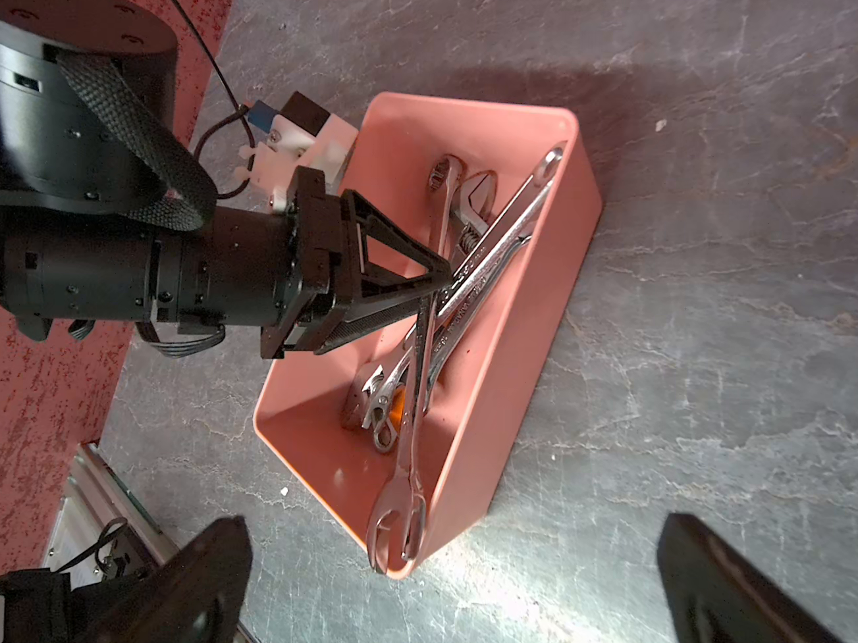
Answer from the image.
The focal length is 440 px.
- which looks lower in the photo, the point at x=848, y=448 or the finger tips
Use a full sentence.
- The finger tips are lower in the photo.
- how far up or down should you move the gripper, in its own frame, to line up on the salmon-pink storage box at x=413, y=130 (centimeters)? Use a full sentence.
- The up/down move of the end effector in its own frame that lines it up with the salmon-pink storage box at x=413, y=130 is 4.2 cm up.
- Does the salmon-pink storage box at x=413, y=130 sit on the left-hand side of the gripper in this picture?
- Yes.
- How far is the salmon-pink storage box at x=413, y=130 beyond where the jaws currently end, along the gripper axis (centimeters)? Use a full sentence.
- The axial distance from the jaws to the salmon-pink storage box at x=413, y=130 is 27.4 cm.
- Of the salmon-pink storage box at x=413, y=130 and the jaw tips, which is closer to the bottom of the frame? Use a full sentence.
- The jaw tips are closer to the bottom edge than the salmon-pink storage box at x=413, y=130.
